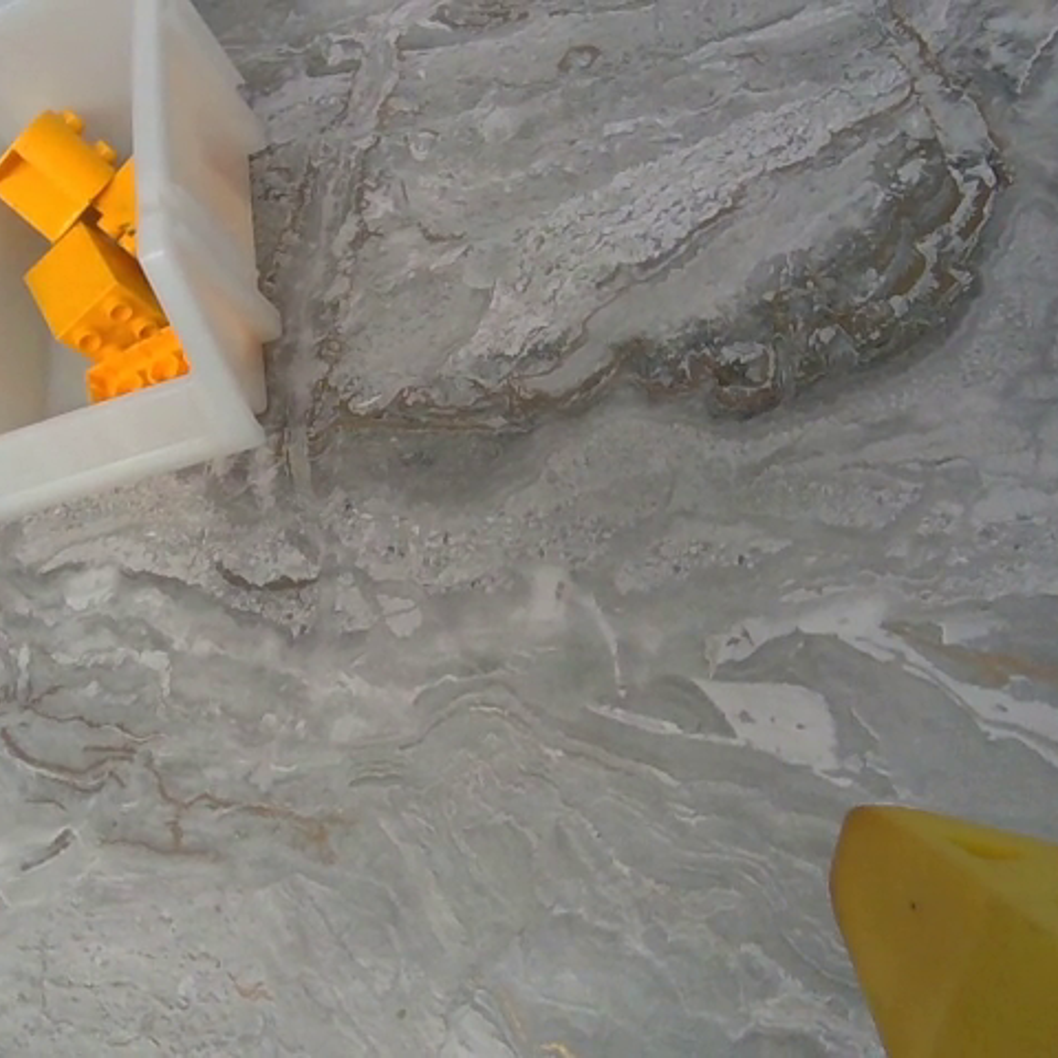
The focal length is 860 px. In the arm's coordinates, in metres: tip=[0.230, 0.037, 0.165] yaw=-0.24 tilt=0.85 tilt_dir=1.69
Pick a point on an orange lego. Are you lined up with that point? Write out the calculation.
Orange lego: at (49, 175)
Going straight down, the gripper lands at: (624, 841)
Gap right in the image ≈ -0.178 m
Gap up in the image ≈ 0.235 m
Image right, in the arm's axes = (cos(yaw), sin(yaw)) = (cos(-0.24), sin(-0.24)) = (0.971, -0.238)
Image up, in the arm's axes = (-sin(yaw), cos(yaw)) = (0.238, 0.971)
Move = gap right · image right + gap up · image up = -0.178 · (0.971, -0.238) + 0.235 · (0.238, 0.971) = (-0.117, 0.271) m
Goal = tip + move = (0.230, 0.037) + (-0.117, 0.271) = (0.113, 0.308) m
Distance to move = √((-0.117)² + 0.271²) = 0.295 m
Lined up (within 0.02 m)? 0.295 ≥ 0.02, so no
